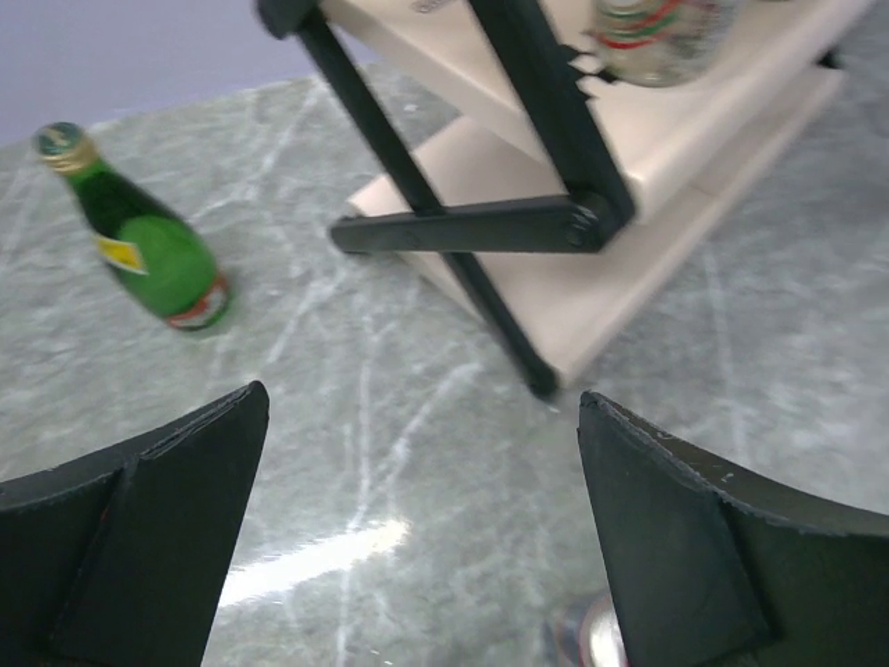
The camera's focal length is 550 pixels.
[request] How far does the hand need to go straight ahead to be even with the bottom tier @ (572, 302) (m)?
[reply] 0.217 m
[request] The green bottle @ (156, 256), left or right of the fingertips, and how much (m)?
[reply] left by 0.195 m
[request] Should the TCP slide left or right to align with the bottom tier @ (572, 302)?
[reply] right
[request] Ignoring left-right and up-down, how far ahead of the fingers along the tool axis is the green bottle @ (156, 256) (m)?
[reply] 0.198 m
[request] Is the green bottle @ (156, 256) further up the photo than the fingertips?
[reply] yes
